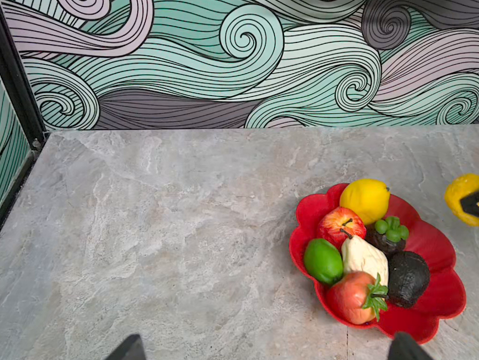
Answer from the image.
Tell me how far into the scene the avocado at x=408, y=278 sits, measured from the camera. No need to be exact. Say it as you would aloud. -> four hundred twenty-nine millimetres
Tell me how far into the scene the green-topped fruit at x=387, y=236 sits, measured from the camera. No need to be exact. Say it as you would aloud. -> four hundred seventy-seven millimetres
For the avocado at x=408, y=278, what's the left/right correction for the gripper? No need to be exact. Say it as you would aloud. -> right one hundred ninety-nine millimetres
